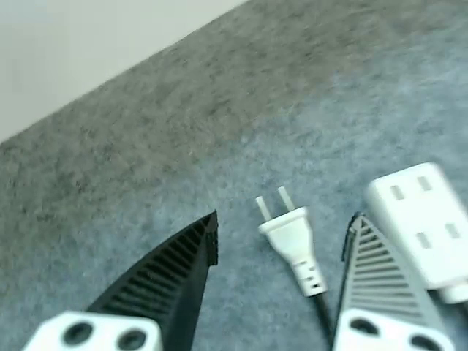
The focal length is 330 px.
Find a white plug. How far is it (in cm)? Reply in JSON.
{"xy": [292, 238], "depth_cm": 15.9}
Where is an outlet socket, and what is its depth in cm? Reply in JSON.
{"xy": [428, 219], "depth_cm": 13.8}
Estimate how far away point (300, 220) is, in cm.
16.2
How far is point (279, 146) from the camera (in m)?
0.187
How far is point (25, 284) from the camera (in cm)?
19.4
